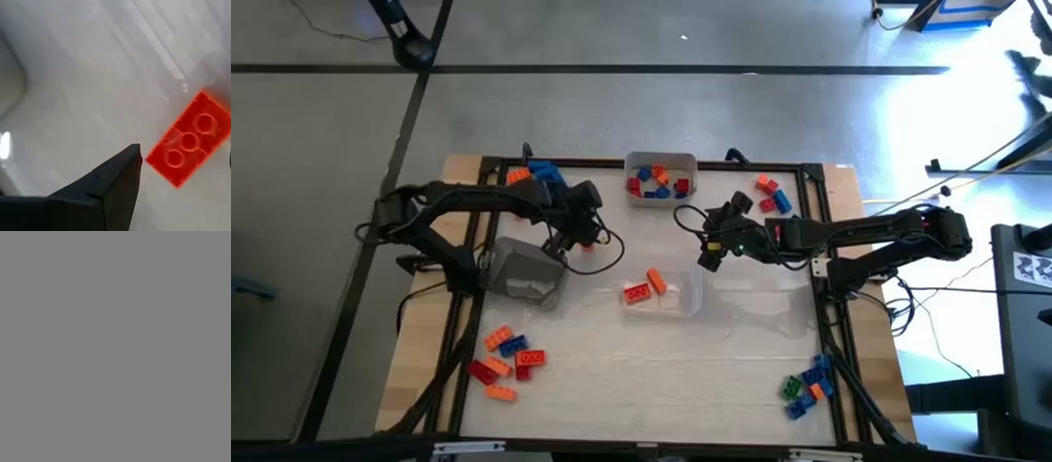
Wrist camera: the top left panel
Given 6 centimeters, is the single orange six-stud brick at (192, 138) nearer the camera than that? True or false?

False

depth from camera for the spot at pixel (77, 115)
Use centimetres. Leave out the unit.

20.5

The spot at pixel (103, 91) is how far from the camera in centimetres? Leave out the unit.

18.7

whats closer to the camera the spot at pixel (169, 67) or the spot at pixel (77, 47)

spot at pixel (169, 67)

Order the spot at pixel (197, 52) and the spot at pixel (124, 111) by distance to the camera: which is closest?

spot at pixel (197, 52)

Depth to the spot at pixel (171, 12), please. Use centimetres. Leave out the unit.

14.7

